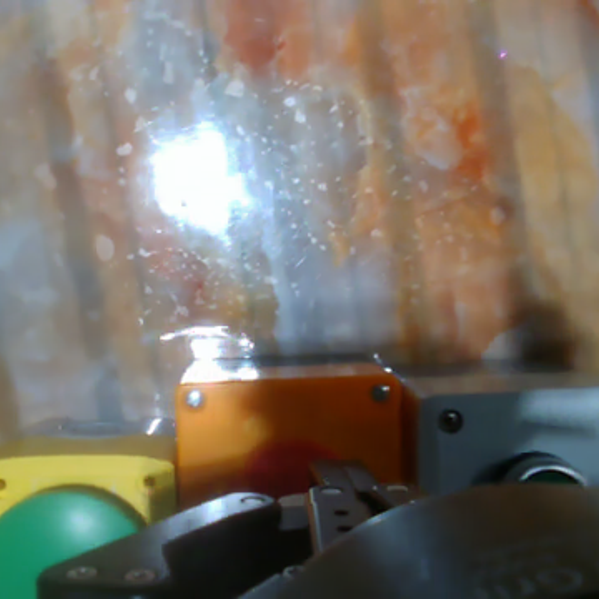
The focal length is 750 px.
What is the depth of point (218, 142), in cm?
32.0
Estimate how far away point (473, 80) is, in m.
0.315
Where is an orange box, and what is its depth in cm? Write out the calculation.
Pixel: (270, 418)
Edge pixels: (177, 438), (410, 411)
Size in pixels = √((410 - 177)² + (438 - 411)²) = 235 px
True size ≈ 8.2 cm
Depth = focal length · true size / size in pixels = 750 · 8.2 / 235 = 26.2 cm
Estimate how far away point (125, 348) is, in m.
0.326
